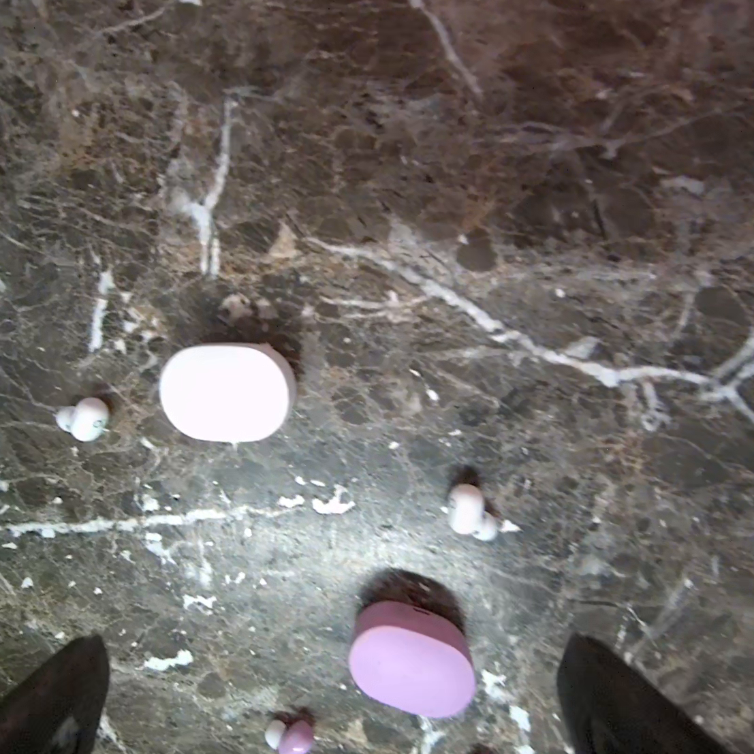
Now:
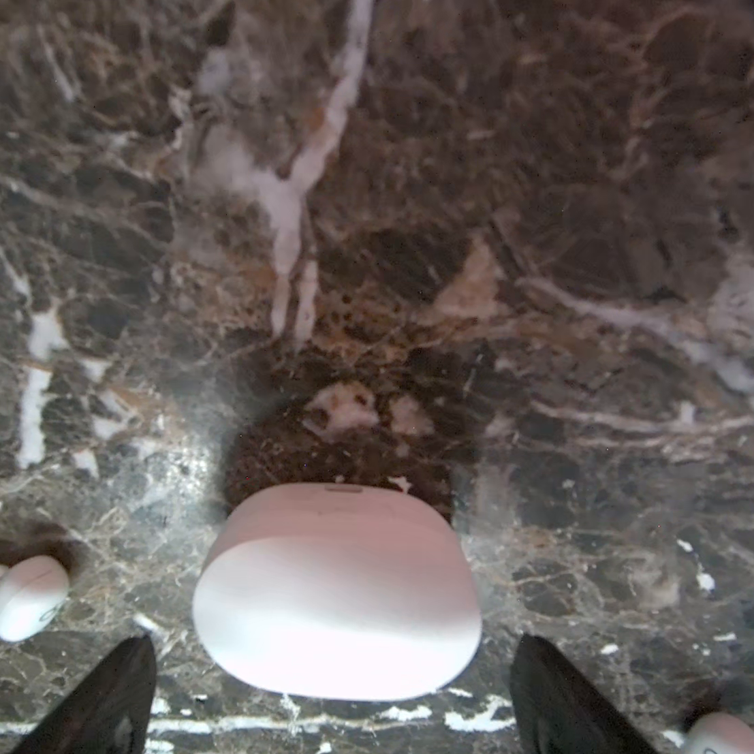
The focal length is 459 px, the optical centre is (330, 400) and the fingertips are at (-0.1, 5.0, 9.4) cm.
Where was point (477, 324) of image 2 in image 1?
[289, 260]
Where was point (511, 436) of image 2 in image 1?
[314, 315]
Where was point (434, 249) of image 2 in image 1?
[265, 228]
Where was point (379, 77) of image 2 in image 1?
[234, 163]
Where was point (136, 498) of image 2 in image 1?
[143, 364]
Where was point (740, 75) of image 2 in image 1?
[372, 148]
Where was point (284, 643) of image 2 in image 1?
[198, 397]
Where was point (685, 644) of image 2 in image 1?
[434, 439]
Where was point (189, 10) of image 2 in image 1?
[163, 146]
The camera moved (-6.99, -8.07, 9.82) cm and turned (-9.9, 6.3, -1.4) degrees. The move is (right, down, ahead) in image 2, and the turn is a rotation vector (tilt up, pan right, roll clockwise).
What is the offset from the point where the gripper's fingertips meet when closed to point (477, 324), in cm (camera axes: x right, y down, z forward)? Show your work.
Match in image 1: (289, 260)
Lens distortion: small
Corrected for the turn = (289, 260) rotated by (9.9, -6.3, 1.4) degrees = (237, 162)
Shift in x = 237 - 477 = -240 px
Pixels from centre = 237 - 330 = -93 px
Depth = (focal length * move right - pixels from centre * move ahead) / shift = (459 * (-6.99) - (-93) * 9.82) / (-240) = (-3208.41 - (-913.26)) / (-240) = -2295.15 / (-240) = 9.6 cm
Right of the camera = (x - centre x) * depth / focal length = (477 - 330) * 9.6 / 459 = 3.1 cm
Down from the camera = (y - centre y) * depth / focal length = (324 - 400) * 9.6 / 459 = -1.6 cm
From the fingertips = (right, down, depth) - fingertips = (3.1, -1.6, 9.6) - (-0.1, 5.0, 9.4) = (3.2, -6.6, 0.2) cm
Would closing now pinch that exact spot? no
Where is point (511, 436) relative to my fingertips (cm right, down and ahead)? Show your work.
Match in image 1: (314, 315)
Lens distortion: small
Corrected for the turn = (314, 315) rotated by (9.9, -6.3, 1.4) degrees = (264, 227)
Shift in x = 264 - 511 = -247 px
Pixels from centre = 264 - 330 = -66 px
Depth = (focal length * move right - pixels from centre * move ahead) / shift = (459 * (-6.99) - (-66) * 9.82) / (-247) = (-3208.41 - (-648.12)) / (-247) = -2560.29 / (-247) = 10.4 cm
Right of the camera = (x - centre x) * depth / focal length = (511 - 330) * 10.4 / 459 = 4.1 cm
Down from the camera = (y - centre y) * depth / focal length = (436 - 400) * 10.4 / 459 = 0.8 cm
From the fingertips = (right, down, depth) - fingertips = (4.1, 0.8, 10.4) - (-0.1, 5.0, 9.4) = (4.2, -4.2, 1.0) cm
Would closing now pinch that exact spot? no
